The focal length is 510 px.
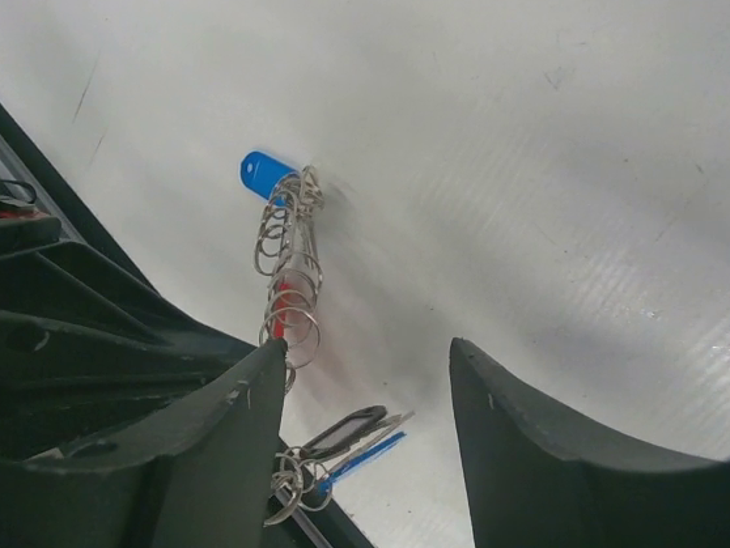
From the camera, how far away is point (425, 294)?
243 mm

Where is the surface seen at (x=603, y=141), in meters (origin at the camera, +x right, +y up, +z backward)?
(0.096, 0.053, -0.205)

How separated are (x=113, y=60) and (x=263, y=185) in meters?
0.183

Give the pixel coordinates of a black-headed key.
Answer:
(351, 430)

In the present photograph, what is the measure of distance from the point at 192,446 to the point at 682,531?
0.199ft

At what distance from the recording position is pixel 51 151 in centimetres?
41.6

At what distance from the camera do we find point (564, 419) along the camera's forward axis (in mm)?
86

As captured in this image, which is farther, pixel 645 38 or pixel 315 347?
pixel 315 347

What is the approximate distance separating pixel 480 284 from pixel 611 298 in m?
0.055

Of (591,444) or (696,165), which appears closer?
(591,444)

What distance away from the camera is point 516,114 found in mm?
224

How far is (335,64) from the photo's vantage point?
27.3 cm

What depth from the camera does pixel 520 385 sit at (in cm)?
10.4

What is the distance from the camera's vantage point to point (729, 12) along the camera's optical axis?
185 millimetres

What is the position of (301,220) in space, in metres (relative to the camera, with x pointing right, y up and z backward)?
(-0.032, 0.027, -0.262)

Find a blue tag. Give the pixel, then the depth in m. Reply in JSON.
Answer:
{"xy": [263, 173], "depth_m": 0.293}

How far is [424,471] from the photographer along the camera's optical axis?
9.51 inches

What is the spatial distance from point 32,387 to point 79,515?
9.7 cm

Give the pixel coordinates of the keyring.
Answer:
[289, 268]

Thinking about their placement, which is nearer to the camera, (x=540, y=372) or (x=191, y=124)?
(x=540, y=372)
